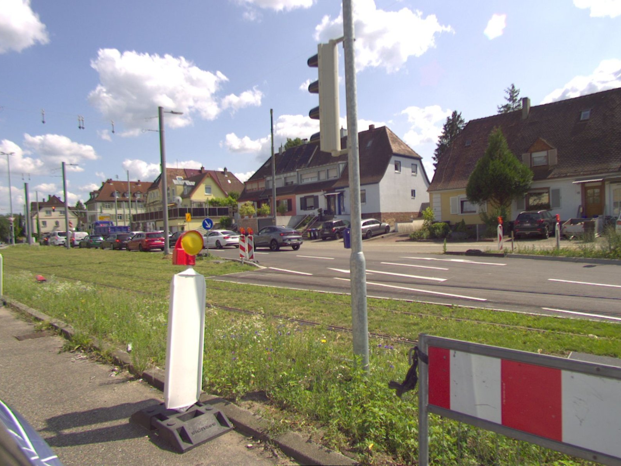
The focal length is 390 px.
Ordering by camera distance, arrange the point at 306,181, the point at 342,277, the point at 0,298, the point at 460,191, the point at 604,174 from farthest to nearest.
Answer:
1. the point at 306,181
2. the point at 460,191
3. the point at 604,174
4. the point at 342,277
5. the point at 0,298

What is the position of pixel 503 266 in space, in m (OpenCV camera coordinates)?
(6.13, 1.04, 12.06)

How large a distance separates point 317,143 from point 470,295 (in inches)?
233

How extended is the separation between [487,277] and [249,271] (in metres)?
8.62

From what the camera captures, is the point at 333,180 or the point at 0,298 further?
the point at 333,180

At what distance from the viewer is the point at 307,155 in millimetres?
46324

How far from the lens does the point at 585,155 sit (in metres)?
24.5

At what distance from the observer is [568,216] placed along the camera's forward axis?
2448 cm

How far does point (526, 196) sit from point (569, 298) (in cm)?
2162

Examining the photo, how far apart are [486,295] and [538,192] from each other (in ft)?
71.1

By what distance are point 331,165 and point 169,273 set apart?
1064 inches

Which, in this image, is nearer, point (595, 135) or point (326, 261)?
point (326, 261)

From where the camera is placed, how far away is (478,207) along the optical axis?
2852cm

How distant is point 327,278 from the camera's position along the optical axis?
477 inches

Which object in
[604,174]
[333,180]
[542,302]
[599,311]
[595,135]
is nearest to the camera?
[599,311]

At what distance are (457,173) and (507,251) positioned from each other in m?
14.8

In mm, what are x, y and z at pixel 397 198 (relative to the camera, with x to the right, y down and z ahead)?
(8402, -3201, 36983)

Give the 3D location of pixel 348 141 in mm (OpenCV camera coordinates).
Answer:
(374, -869, 3758)

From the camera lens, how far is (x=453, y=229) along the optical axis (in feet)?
91.5

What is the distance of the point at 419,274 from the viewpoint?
11338 millimetres

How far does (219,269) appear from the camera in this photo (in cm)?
1651

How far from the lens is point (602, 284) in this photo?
8358 mm

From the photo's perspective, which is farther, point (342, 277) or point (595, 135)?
point (595, 135)
